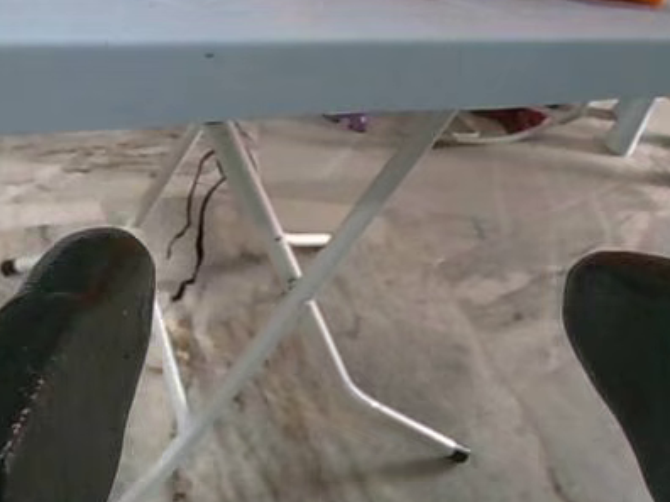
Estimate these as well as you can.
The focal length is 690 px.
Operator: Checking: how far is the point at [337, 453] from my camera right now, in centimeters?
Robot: Estimated at 101.2 centimeters.
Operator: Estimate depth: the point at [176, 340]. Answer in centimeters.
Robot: Somewhere near 110.8 centimeters.
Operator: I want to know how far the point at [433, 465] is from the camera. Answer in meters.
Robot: 1.027 meters, roughly.
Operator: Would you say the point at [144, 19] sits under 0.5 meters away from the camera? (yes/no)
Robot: yes
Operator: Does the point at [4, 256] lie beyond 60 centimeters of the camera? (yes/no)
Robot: yes
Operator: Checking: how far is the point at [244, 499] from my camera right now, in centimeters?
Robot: I'd estimate 93.2 centimeters.
